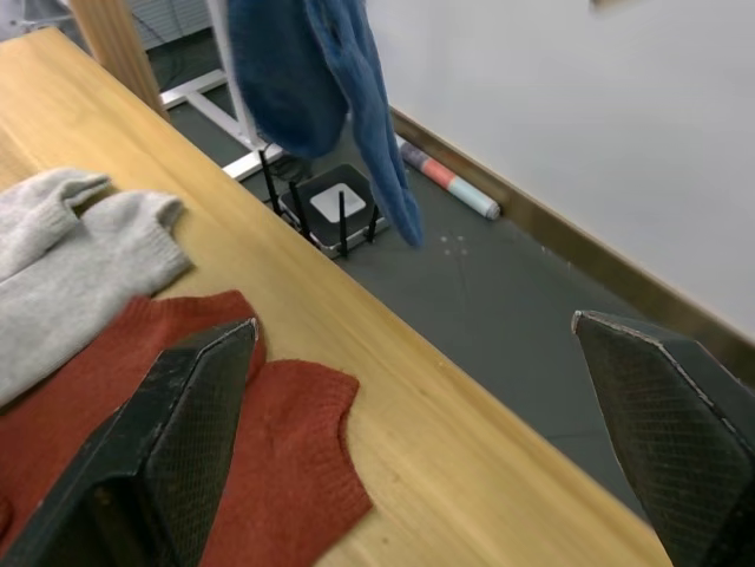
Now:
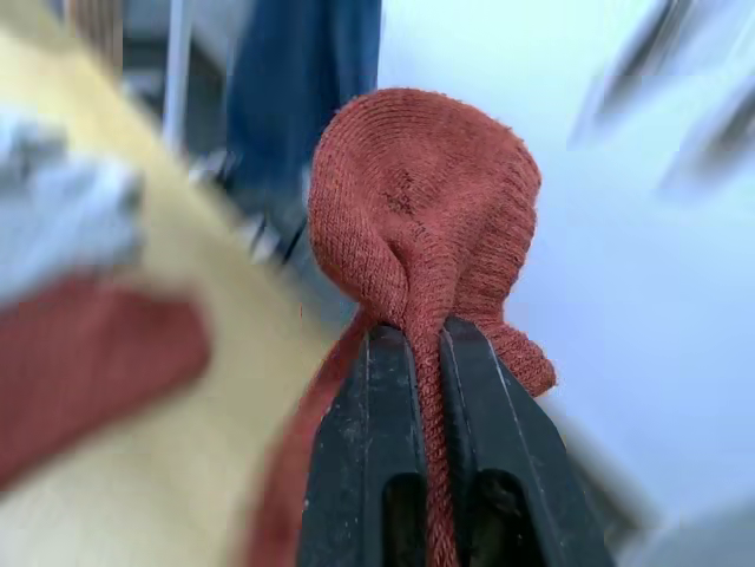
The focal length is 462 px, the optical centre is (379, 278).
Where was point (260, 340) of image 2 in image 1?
[310, 339]
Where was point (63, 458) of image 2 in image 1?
hidden
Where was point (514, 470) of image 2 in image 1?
on the gripper
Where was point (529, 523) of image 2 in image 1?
on the gripper
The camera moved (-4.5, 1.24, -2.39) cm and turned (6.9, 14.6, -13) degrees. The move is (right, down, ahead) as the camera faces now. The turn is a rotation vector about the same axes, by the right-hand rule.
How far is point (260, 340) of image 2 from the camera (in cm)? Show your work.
Match in image 1: (310, 339)
Lens distortion: small
With the camera's turn undone = (310, 339) rotated by (-6.9, -14.6, 13) degrees = (159, 371)
Parallax in x = 159 - 260 = -101 px
Pixels from centre = 159 - 379 = -220 px
Depth = (focal length * move right - pixels from centre * move ahead) / parallax = (462 * (-4.5) - (-220) * (-2.39)) / (-101) = (-2079 - 525.8) / (-101) = -2604.8 / (-101) = 25.8 cm
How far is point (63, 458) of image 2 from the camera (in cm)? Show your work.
Match in image 1: hidden, so can't triangulate
Estimated depth ~ 19.7 cm
